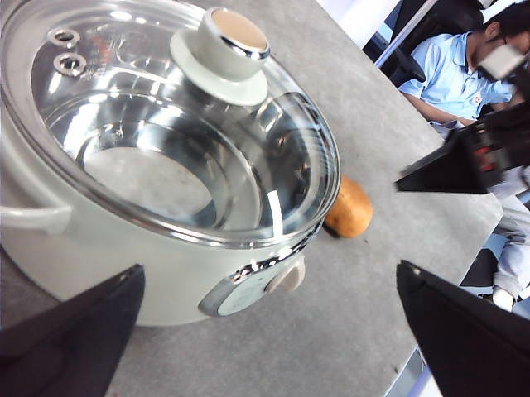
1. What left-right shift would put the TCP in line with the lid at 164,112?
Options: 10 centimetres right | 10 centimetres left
10 centimetres left
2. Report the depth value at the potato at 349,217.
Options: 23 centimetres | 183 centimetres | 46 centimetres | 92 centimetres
46 centimetres
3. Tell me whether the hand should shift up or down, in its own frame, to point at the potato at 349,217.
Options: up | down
down
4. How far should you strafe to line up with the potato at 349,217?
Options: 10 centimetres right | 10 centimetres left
10 centimetres right
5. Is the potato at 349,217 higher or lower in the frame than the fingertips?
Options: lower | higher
higher
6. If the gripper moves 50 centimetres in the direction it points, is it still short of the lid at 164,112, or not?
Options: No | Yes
No
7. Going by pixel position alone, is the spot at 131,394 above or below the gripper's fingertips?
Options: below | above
below
